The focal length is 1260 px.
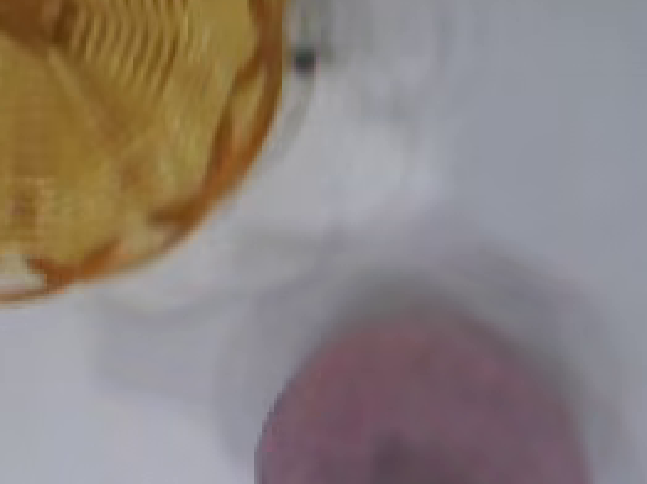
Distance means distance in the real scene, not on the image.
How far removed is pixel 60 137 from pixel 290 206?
5.8 centimetres

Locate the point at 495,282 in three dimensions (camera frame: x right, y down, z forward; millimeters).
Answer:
(39, 9, 291)

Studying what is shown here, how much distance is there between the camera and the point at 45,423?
1.012 feet

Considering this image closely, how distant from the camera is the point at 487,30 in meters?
0.286

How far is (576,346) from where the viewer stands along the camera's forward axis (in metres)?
0.290

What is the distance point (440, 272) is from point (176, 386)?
0.069 meters

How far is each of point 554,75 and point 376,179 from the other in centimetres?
4.5

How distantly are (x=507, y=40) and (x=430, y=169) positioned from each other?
3.2cm

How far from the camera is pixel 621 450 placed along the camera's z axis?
0.291 m

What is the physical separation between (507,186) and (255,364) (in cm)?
7.2

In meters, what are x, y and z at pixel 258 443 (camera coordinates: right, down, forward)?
(-0.016, 0.049, 0.302)

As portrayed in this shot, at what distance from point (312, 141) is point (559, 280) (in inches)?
2.52

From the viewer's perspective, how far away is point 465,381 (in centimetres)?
29.1

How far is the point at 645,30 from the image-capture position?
282 millimetres

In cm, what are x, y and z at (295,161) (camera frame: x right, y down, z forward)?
(-0.7, -1.8, 29.4)

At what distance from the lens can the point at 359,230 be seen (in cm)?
29.4

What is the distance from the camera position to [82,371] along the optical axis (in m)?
0.306

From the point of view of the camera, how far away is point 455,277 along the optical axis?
0.292m
